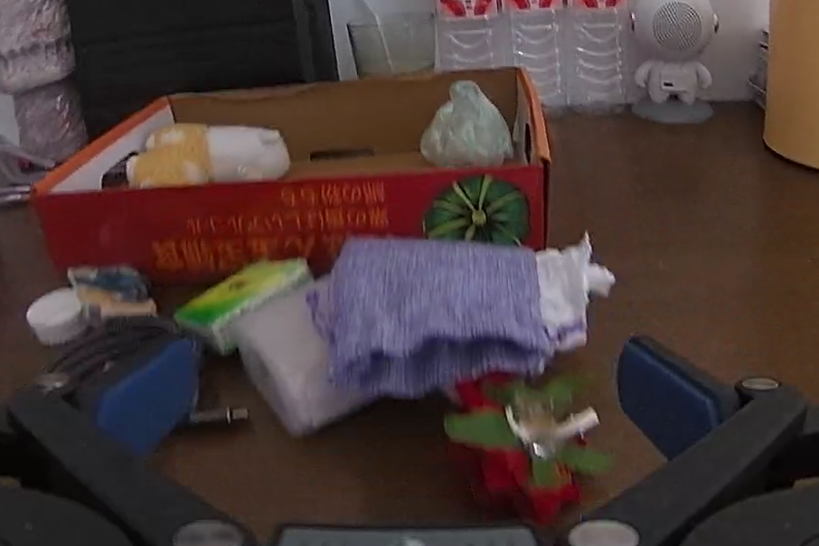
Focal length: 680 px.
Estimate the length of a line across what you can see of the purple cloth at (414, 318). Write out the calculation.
Real size ~ 9.5 cm
Edges: (314, 318), (541, 318)
Apparent size = 541 - 314 = 227 px
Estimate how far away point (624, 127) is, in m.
0.599
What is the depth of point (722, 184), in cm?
46.7
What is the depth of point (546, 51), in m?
0.626
